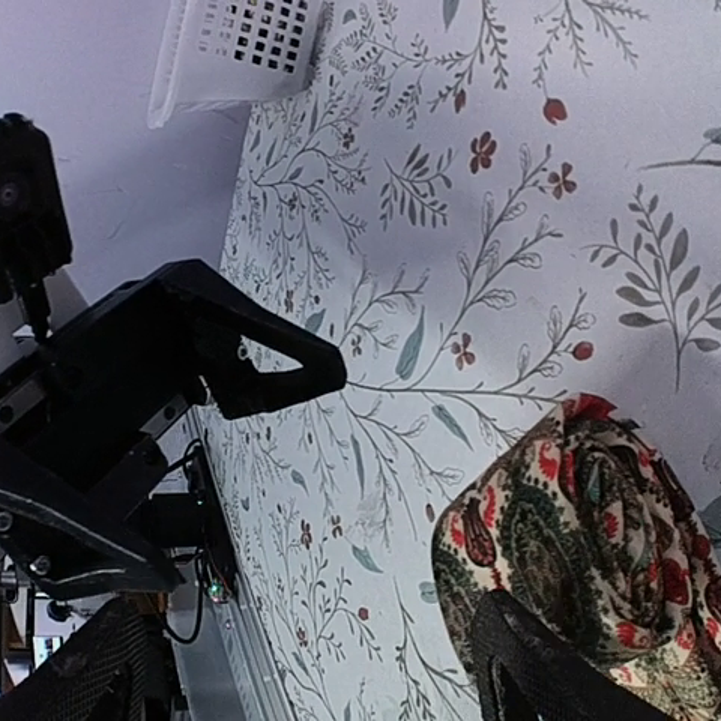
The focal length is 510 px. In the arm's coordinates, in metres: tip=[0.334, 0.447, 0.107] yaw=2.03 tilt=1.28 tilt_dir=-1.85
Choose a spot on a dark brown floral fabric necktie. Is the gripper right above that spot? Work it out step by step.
Dark brown floral fabric necktie: at (580, 524)
Going straight down, the gripper lands at: (498, 584)
Error right in the image ≈ 0.028 m
Error up in the image ≈ 0.015 m
Image right, in the arm's axes = (cos(yaw), sin(yaw)) = (cos(2.03), sin(2.03)) = (-0.443, 0.896)
Image up, in the arm's axes = (-sin(yaw), cos(yaw)) = (-0.896, -0.443)
Move = error right × image right + error up × image up = 0.028 × (-0.443, 0.896) + 0.015 × (-0.896, -0.443) = (-0.026, 0.018) m
New position = tip + move = (0.334, 0.447) + (-0.026, 0.018) = (0.308, 0.465) m
Distance to move = √((-0.026)² + 0.018²) = 0.032 m
Lined up (within 0.02 m)? 0.032 ≥ 0.02, so no
